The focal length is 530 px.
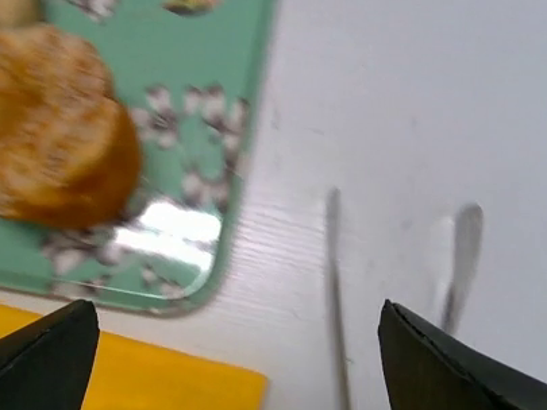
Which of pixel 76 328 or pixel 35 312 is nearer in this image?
pixel 76 328

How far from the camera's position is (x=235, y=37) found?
1.392 ft

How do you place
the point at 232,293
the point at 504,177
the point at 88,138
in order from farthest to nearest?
1. the point at 504,177
2. the point at 232,293
3. the point at 88,138

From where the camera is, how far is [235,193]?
1.297 ft

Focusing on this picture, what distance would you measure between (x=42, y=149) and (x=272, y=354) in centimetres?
20.4

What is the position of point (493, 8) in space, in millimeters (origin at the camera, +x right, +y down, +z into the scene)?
(177, -157, 445)

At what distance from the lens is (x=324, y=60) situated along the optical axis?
427 mm

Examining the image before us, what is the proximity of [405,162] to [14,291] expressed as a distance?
30.6cm

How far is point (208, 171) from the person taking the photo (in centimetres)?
39.8

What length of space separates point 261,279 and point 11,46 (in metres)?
0.221

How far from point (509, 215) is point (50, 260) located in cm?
34.4

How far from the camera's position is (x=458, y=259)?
1.298 ft

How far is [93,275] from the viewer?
37.7 centimetres

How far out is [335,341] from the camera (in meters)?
0.377

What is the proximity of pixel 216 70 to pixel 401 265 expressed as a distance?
8.03 inches

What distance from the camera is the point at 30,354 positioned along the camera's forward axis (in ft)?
0.339

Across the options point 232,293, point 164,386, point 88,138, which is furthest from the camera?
point 232,293

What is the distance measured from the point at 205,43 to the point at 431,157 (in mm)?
195

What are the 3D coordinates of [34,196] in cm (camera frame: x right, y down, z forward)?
(-14.1, -0.5, 30.9)

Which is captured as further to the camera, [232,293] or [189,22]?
[189,22]

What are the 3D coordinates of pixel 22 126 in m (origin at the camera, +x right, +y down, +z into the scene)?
(-0.156, -0.049, 0.328)

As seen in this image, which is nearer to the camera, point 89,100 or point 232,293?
point 89,100

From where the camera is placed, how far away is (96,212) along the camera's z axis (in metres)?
0.360
